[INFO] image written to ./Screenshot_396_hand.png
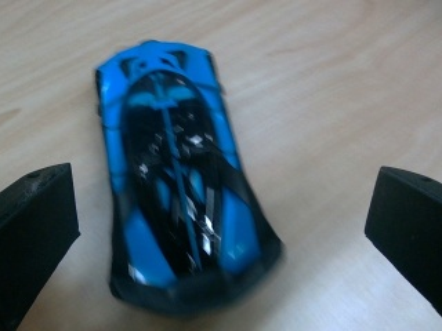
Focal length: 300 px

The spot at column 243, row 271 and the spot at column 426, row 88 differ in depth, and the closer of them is the spot at column 243, row 271.
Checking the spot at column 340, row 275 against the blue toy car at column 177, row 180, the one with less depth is the blue toy car at column 177, row 180.
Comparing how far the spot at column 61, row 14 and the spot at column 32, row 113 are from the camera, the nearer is the spot at column 32, row 113.
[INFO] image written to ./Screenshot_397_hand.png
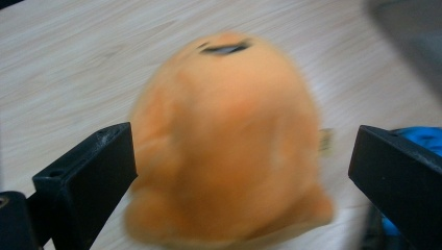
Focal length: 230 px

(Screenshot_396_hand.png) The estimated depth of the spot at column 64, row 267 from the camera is 138 millimeters.
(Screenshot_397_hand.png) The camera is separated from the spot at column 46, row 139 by 234 millimeters.
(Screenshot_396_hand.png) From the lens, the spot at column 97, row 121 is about 170 millimeters away.
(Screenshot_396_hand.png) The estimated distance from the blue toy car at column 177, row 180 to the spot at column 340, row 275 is 92 millimeters.
